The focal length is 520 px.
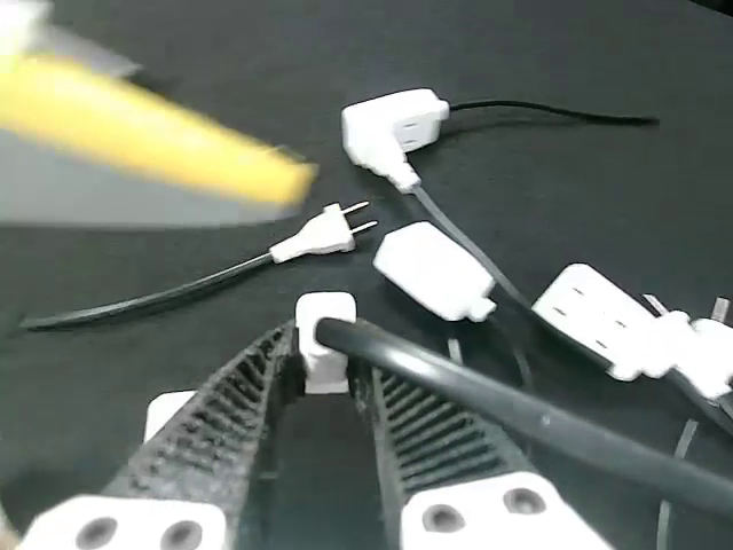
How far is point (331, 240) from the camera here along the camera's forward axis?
0.264m

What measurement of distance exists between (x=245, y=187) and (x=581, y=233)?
218mm

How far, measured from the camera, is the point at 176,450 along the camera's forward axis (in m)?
0.089

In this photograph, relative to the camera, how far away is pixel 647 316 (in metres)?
0.223

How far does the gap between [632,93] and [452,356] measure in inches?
8.44

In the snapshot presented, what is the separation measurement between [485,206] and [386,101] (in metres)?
0.080

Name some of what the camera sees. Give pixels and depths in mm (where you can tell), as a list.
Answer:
- thick cord (494, 401)
- held plug (326, 370): 131 mm

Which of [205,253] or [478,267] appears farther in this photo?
[205,253]

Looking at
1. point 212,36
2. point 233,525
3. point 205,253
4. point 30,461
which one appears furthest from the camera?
point 212,36

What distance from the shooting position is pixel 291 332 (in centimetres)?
13.1

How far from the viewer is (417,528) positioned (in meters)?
0.073

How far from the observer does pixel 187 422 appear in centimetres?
9.6

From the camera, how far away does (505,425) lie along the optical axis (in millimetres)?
87

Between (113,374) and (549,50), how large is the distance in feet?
1.069

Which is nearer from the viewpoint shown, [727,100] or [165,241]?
[165,241]

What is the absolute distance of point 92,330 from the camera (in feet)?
0.837

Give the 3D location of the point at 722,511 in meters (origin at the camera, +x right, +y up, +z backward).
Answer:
(0.053, -0.035, -0.075)

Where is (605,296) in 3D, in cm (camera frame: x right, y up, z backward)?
(10.7, -1.3, -22.7)
